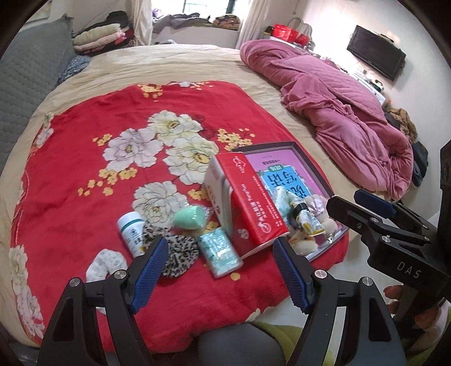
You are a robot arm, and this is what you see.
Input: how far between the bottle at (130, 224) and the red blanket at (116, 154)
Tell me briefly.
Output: Around 22.1 cm, point to point.
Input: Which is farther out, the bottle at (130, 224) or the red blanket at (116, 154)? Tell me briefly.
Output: The red blanket is deeper.
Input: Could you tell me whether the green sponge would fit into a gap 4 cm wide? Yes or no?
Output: no
